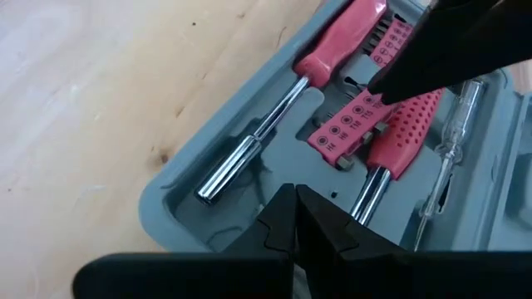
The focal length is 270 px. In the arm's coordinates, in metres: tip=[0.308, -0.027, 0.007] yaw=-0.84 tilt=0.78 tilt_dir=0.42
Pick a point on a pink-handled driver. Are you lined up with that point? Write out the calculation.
Pink-handled driver: pixel (274, 116)
Where the gripper would land if lowered straight down: (287, 202)
Error right in the picture ~ -0.007 m
Error up in the picture ~ 0.037 m
Picture right, in the arm's axes = (cos(yaw), sin(yaw)) = (cos(-0.84), sin(-0.84)) = (0.667, -0.745)
Picture up, in the arm's axes = (-sin(yaw), cos(yaw)) = (0.745, 0.667)
Move = error right * picture right + error up * picture up = -0.007 * (0.667, -0.745) + 0.037 * (0.745, 0.667) = (0.023, 0.030) m
New position = tip + move = (0.308, -0.027) + (0.023, 0.030) = (0.331, 0.003) m
Distance to move = sqrt(0.023**2 + 0.030**2) = 0.038 m
Lined up (within 0.02 m)? 0.038 >= 0.02, so no
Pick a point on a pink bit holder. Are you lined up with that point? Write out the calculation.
Pink bit holder: pixel (345, 129)
Where the gripper would land if lowered straight down: (287, 202)
Error right in the picture ~ 0.026 m
Error up in the picture ~ 0.034 m
Picture right, in the arm's axes = (cos(yaw), sin(yaw)) = (cos(-0.84), sin(-0.84)) = (0.667, -0.745)
Picture up, in the arm's axes = (-sin(yaw), cos(yaw)) = (0.745, 0.667)
Move = error right * picture right + error up * picture up = 0.026 * (0.667, -0.745) + 0.034 * (0.745, 0.667) = (0.043, 0.003) m
New position = tip + move = (0.308, -0.027) + (0.043, 0.003) = (0.351, -0.024) m
Distance to move = sqrt(0.043**2 + 0.003**2) = 0.043 m
Lined up (within 0.02 m)? 0.043 >= 0.02, so no
